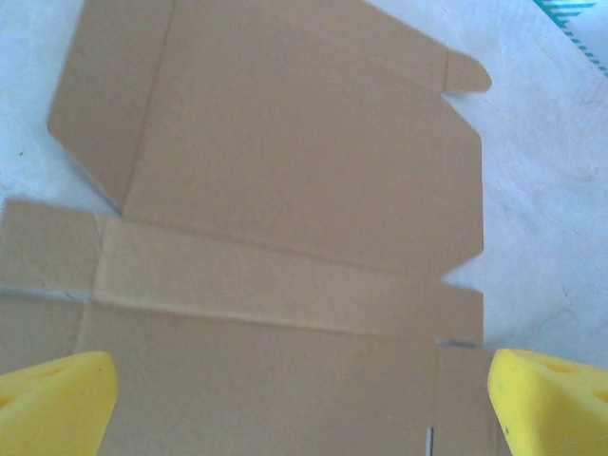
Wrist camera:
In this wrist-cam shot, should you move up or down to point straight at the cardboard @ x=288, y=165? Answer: up
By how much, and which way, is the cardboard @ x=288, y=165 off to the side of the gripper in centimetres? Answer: left by 0.6 cm
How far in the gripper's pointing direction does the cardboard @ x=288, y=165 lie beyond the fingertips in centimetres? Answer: 13.9 cm
